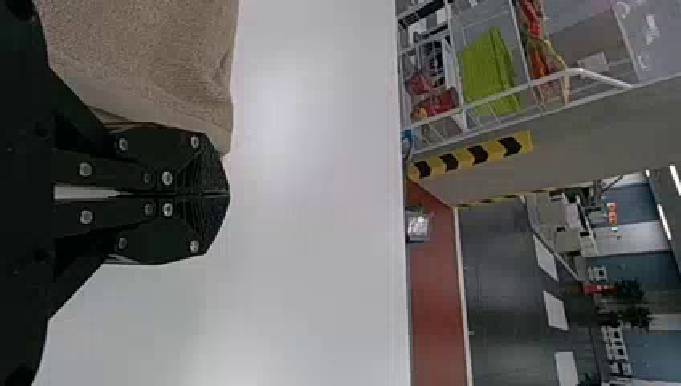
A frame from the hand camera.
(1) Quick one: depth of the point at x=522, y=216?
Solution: 17.6 ft
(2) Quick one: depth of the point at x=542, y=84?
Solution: 4.5 ft
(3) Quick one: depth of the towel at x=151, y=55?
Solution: 0.7 ft
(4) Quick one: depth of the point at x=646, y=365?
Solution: 27.4 ft
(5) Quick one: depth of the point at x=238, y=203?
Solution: 0.9 ft
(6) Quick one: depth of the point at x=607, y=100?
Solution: 5.9 ft
